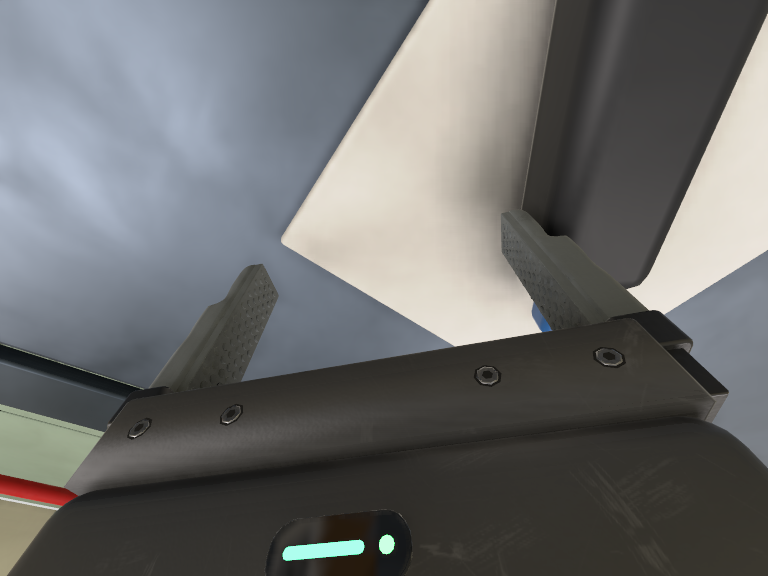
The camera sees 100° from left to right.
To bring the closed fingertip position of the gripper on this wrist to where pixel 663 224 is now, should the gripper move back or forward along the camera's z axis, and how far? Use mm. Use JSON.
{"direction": "back", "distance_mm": 31}

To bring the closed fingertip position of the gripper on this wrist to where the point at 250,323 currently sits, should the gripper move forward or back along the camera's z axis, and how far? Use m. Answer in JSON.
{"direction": "back", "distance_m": 0.019}

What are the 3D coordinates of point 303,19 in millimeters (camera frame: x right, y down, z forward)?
(-31, -105, 126)

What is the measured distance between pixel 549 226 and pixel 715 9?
2.73 inches

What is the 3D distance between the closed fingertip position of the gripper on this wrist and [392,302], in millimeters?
52

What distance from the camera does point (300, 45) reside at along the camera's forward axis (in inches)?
5.14

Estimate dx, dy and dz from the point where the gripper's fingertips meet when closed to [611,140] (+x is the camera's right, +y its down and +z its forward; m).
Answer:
(0.075, -0.033, -0.048)

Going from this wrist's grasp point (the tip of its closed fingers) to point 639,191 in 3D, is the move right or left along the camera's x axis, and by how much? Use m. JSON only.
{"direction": "right", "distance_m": 0.091}

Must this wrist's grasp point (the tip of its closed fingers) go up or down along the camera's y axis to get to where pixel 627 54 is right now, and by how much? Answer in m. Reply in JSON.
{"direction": "up", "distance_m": 0.052}

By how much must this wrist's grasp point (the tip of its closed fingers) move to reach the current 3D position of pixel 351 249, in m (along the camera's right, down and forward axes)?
(-0.016, -0.007, 0.025)

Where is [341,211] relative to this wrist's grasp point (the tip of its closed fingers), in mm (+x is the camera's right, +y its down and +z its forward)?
(-20, -25, 12)

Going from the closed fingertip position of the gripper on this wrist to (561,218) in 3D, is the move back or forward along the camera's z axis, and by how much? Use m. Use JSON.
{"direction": "back", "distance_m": 0.028}

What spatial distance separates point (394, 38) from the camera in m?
0.129

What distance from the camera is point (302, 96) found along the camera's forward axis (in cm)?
14.1

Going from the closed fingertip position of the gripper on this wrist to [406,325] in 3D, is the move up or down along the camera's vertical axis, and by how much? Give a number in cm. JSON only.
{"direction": "down", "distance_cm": 4.0}

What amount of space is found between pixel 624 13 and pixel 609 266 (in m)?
0.083

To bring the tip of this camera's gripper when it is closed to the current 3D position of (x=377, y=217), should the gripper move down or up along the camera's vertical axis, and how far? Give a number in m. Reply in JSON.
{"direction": "up", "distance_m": 0.022}

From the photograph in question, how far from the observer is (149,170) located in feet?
0.519

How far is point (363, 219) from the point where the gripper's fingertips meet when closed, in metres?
0.027

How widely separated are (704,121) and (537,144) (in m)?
0.049
